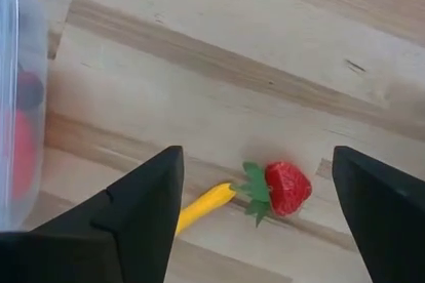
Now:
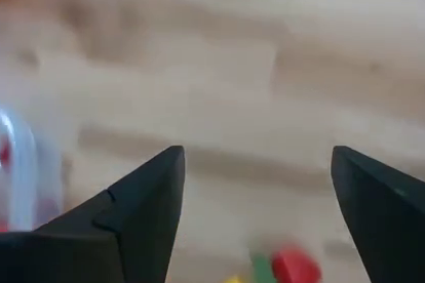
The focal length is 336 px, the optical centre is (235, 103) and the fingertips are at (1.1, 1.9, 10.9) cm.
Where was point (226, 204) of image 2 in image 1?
[225, 109]
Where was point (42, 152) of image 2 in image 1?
[25, 17]
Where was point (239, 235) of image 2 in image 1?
[235, 143]
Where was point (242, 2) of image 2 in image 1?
out of view
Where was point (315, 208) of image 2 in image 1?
[317, 126]
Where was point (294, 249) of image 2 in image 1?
[288, 163]
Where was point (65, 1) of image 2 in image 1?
out of view
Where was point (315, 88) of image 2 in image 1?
out of view
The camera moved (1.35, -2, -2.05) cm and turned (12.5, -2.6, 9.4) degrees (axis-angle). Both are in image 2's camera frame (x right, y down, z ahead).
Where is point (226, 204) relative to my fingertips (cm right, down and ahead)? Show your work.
Match in image 1: (225, 109)
Lens distortion: small
Corrected for the turn = (225, 109) rotated by (-12.5, 2.6, -9.4) degrees = (247, 184)
Shift in x = 247 - 226 = 21 px
Pixels from centre = 247 - 235 = 12 px
Depth = (focal length * move right - pixels from centre * move ahead) / shift = (336 * 1.35 - 12 * (-2.05)) / 21 = (453.6 - (-24.6)) / 21 = 478.2 / 21 = 22.8 cm
Right of the camera = (x - centre x) * depth / focal length = (226 - 235) * 22.8 / 336 = -0.6 cm
Down from the camera = (y - centre y) * depth / focal length = (204 - 103) * 22.8 / 336 = 6.9 cm
Offset = (right, down, depth) - fingertips = (-0.6, 6.9, 22.8) - (1.1, 1.9, 10.9) = (-1.7, 5.0, 11.9) cm
Would the fingertips close on that exact spot? no
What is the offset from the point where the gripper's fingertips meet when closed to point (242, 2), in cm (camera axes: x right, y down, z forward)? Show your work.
Match in image 1: out of view, so can't triangulate
Estimated depth ~ 24.3 cm
Right of the camera = (x - centre x) * depth / focal length = (242 - 235) * 24.3 / 336 = 0.5 cm
Down from the camera = (y - centre y) * depth / focal length = (2 - 103) * 24.3 / 336 = -7.3 cm
Offset = (right, down, depth) - fingertips = (0.5, -7.3, 24.3) - (1.1, 1.9, 10.9) = (-0.6, -9.2, 13.4) cm
Would the fingertips close on that exact spot? no
